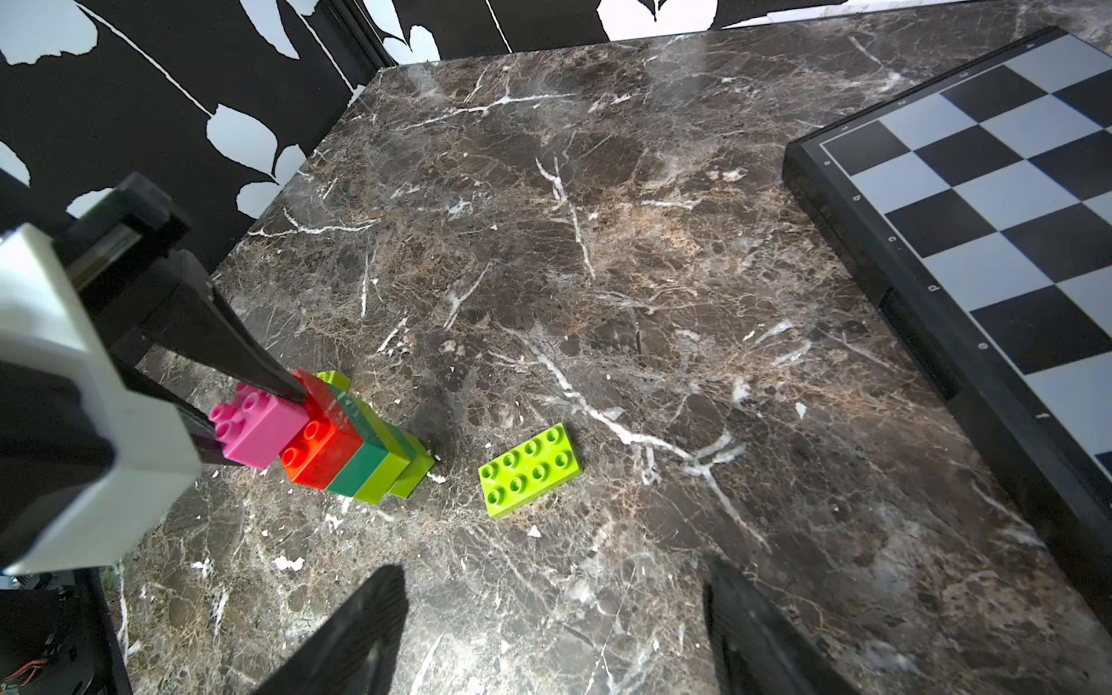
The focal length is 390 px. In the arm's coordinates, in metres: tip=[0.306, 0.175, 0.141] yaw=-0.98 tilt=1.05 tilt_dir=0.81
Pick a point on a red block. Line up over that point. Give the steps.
Red block: pixel (336, 445)
Spot straight below the gripper: (644, 597)
Offset right in the image ~ -0.137 m
Offset up in the image ~ 0.062 m
Image right, in the arm's axes = (cos(yaw), sin(yaw)) = (cos(-0.98), sin(-0.98)) = (0.557, -0.830)
Image up, in the arm's axes = (-sin(yaw), cos(yaw)) = (0.830, 0.557)
Move = offset right * image right + offset up * image up = -0.137 * (0.557, -0.830) + 0.062 * (0.830, 0.557) = (-0.025, 0.148) m
Target = tip + move = (0.306, 0.175) + (-0.025, 0.148) = (0.281, 0.323) m
Length of the move = sqrt((-0.025)**2 + 0.148**2) = 0.150 m
Lined up before moving (within 0.02 m)? 0.150 >= 0.02, so no
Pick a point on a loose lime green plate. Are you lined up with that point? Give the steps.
Loose lime green plate: pixel (529, 469)
Spot straight below the gripper: (644, 597)
Offset right in the image ~ -0.063 m
Offset up in the image ~ 0.065 m
Image right, in the arm's axes = (cos(yaw), sin(yaw)) = (cos(-0.98), sin(-0.98)) = (0.557, -0.830)
Image up, in the arm's axes = (-sin(yaw), cos(yaw)) = (0.830, 0.557)
Move = offset right * image right + offset up * image up = -0.063 * (0.557, -0.830) + 0.065 * (0.830, 0.557) = (0.019, 0.088) m
Target = tip + move = (0.306, 0.175) + (0.019, 0.088) = (0.325, 0.263) m
Length of the move = sqrt(0.019**2 + 0.088**2) = 0.090 m
Lined up (within 0.02 m)? 0.090 >= 0.02, so no
